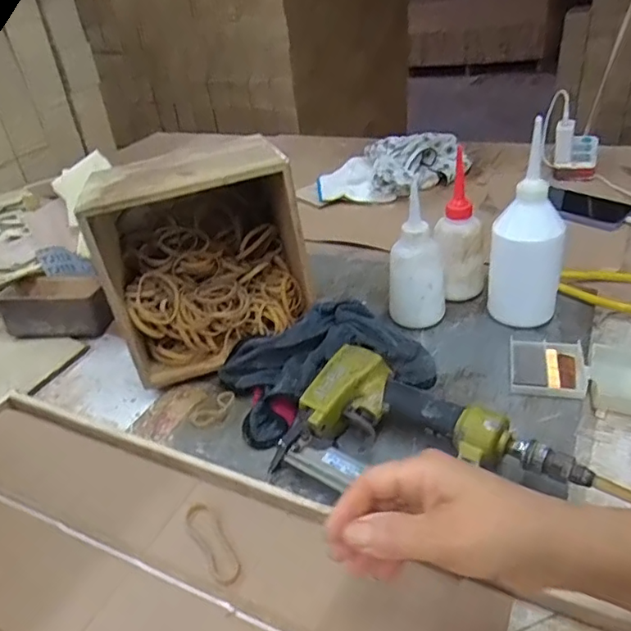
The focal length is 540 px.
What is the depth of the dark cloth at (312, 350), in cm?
54.7
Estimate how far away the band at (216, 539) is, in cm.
41.3
